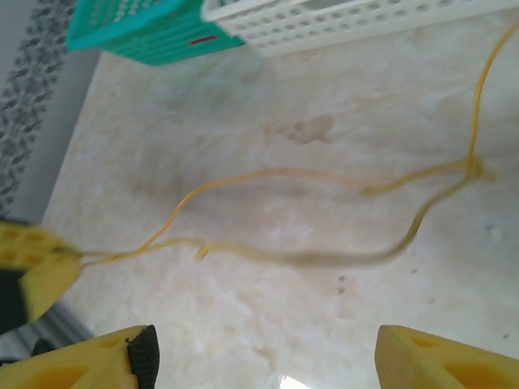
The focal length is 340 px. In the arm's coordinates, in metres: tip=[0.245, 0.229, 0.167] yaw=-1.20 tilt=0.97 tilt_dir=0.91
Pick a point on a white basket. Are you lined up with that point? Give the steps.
White basket: at (276, 26)
Spot straight below the gripper: (417, 334)
Gap right in the image ≈ -0.065 m
Gap up in the image ≈ 0.250 m
Image right, in the arm's axes = (cos(yaw), sin(yaw)) = (cos(-1.20), sin(-1.20)) = (0.362, -0.932)
Image up, in the arm's axes = (-sin(yaw), cos(yaw)) = (0.932, 0.362)
Move = gap right × image right + gap up × image up = -0.065 × (0.362, -0.932) + 0.250 × (0.932, 0.362) = (0.209, 0.151) m
New position = tip + move = (0.245, 0.229) + (0.209, 0.151) = (0.454, 0.380) m
Distance to move = √(0.209² + 0.151²) = 0.258 m
Lined up (within 0.02 m)? 0.258 ≥ 0.02, so no
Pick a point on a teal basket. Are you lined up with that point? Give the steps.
Teal basket: at (154, 32)
Spot straight below the gripper: (417, 334)
Gap right in the image ≈ -0.201 m
Gap up in the image ≈ 0.306 m
Image right, in the arm's axes = (cos(yaw), sin(yaw)) = (cos(-1.20), sin(-1.20)) = (0.362, -0.932)
Image up, in the arm's axes = (-sin(yaw), cos(yaw)) = (0.932, 0.362)
Move = gap right × image right + gap up × image up = -0.201 × (0.362, -0.932) + 0.306 × (0.932, 0.362) = (0.212, 0.298) m
New position = tip + move = (0.245, 0.229) + (0.212, 0.298) = (0.457, 0.527) m
Distance to move = √(0.212² + 0.298²) = 0.366 m
Lined up (within 0.02 m)? 0.366 ≥ 0.02, so no
